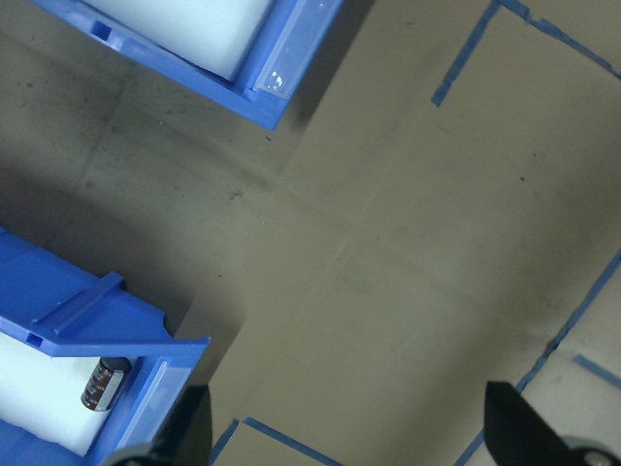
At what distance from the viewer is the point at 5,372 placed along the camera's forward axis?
1.488 ft

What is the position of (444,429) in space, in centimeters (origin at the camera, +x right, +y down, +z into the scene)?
(14.2, 21.4, 48.7)

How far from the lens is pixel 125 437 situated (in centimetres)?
41.5

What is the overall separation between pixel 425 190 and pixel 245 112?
0.610ft

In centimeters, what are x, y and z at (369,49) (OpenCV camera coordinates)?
(4.9, -16.3, 39.9)

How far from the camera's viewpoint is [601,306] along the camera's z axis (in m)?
0.455

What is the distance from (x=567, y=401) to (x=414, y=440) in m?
0.168

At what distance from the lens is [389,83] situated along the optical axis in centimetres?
40.6

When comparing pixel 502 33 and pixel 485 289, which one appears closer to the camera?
pixel 502 33

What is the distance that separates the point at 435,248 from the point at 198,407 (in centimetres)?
34.7

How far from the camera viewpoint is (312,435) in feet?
1.601

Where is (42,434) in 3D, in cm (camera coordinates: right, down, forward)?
(-28.9, 21.4, 47.3)

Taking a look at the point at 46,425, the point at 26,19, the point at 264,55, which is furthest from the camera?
the point at 46,425

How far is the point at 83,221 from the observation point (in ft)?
1.423

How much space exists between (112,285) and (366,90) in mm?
298

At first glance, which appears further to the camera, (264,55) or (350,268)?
(350,268)

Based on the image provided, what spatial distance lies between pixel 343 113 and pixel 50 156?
277 mm

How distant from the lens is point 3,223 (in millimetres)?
434

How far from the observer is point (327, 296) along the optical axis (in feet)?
1.482

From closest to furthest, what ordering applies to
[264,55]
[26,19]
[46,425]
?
[264,55], [26,19], [46,425]

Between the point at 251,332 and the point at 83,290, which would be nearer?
the point at 83,290

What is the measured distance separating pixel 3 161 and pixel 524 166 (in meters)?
0.490

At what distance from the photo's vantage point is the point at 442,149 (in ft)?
1.375
